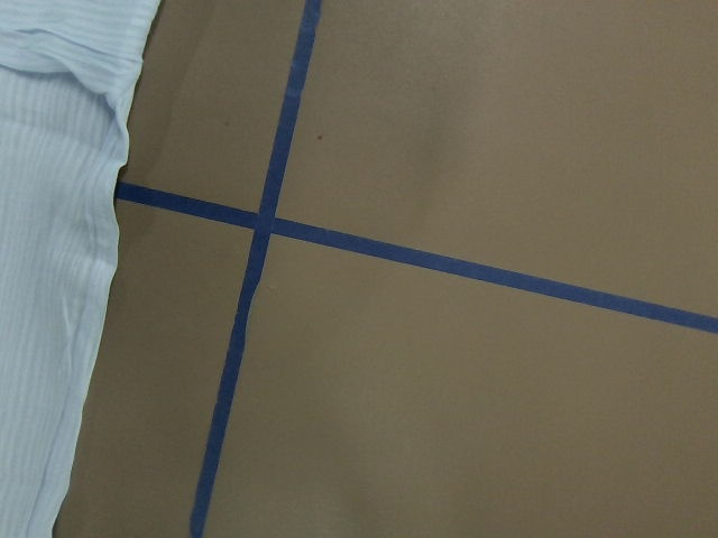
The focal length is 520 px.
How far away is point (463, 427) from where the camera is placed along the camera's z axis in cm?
33.1

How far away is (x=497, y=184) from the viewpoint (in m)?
0.318

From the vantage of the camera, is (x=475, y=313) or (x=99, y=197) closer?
(x=99, y=197)

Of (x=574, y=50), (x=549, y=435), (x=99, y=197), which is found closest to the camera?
(x=99, y=197)

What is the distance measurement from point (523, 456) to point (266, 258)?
0.208m

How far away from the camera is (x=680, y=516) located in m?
0.349

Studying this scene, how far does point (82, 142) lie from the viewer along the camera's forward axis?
0.293m

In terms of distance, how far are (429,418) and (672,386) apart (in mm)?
163

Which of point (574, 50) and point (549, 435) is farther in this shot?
point (549, 435)

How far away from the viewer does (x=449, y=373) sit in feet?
1.071

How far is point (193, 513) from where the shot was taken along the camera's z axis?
32.3cm

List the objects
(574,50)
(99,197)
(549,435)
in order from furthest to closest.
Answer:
(549,435) > (574,50) > (99,197)

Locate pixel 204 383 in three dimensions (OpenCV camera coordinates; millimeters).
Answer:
(-95, 71, 315)

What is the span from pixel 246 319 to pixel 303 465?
0.099 m

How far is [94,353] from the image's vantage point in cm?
30.8

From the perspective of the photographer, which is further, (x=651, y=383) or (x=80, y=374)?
(x=651, y=383)

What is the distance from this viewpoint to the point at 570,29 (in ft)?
1.027

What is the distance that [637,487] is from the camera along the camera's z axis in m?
0.345

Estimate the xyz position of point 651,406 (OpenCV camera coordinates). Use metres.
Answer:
(0.191, 0.091, 0.340)

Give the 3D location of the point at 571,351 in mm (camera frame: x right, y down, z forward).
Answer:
(135, 54, 332)

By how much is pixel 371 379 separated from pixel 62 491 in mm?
200

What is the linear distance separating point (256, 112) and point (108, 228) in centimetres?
10.8

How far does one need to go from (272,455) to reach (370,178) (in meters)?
0.182
